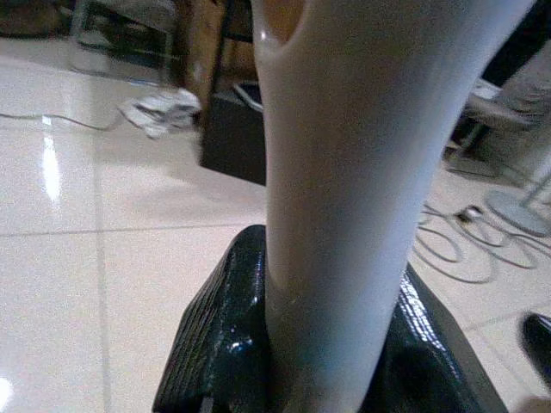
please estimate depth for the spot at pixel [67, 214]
About 0.949 meters from the camera.

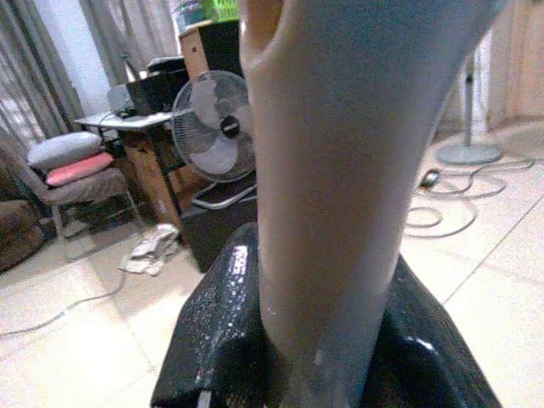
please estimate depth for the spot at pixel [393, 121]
About 0.062 meters from the camera.

